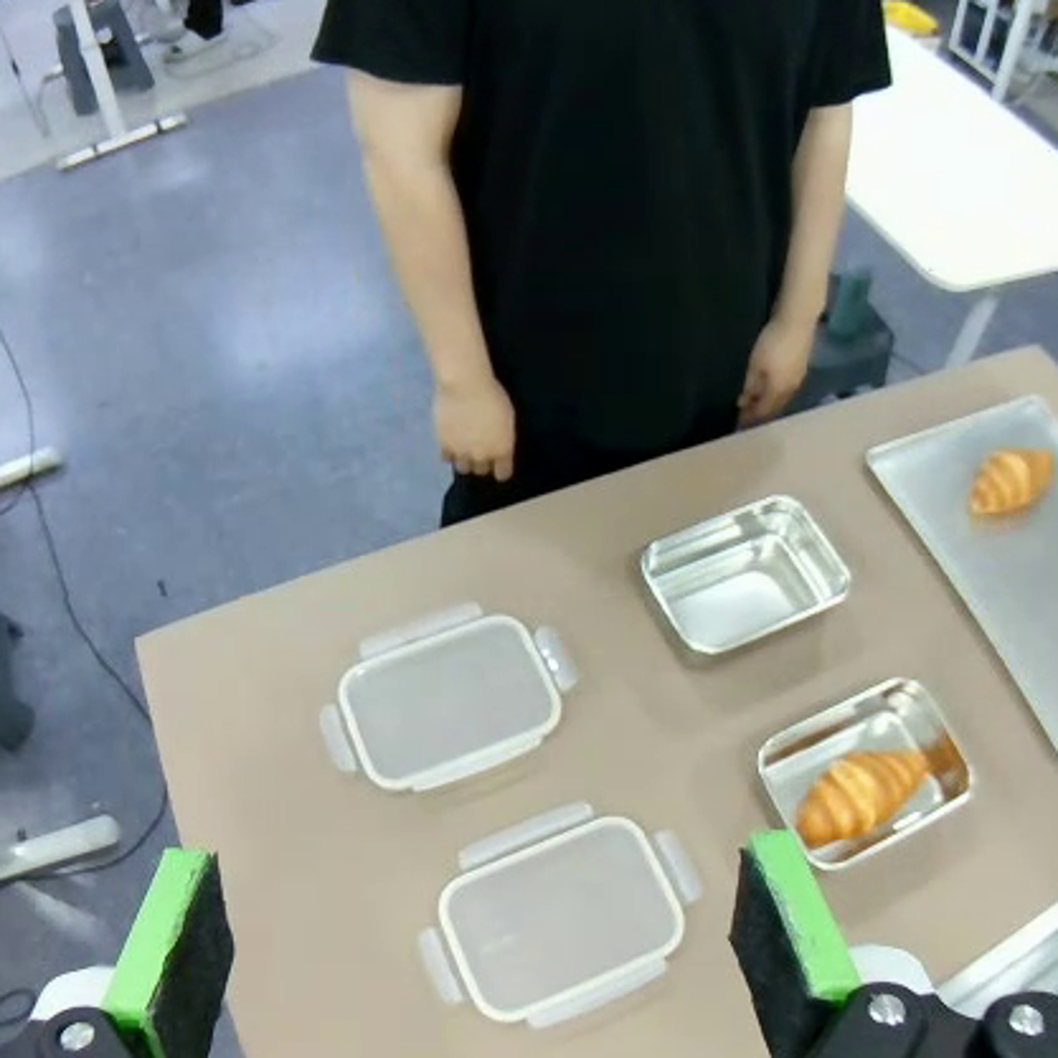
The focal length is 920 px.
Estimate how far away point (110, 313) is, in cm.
242.5
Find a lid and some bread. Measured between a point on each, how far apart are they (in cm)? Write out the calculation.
Lid: pixel (569, 914), depth ~ 73.9 cm
Bread: pixel (863, 792), depth ~ 73.1 cm
Difference in the image plane ~ 27.2 cm
Depth difference = 73.9 - 73.1 = 0.8 cm
Distance = sqrt(difference in the image plane**2 + depth difference**2) = sqrt(27.2**2 + 0.8**2) = 27.2 cm
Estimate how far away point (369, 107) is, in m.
0.655
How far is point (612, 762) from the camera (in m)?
0.805
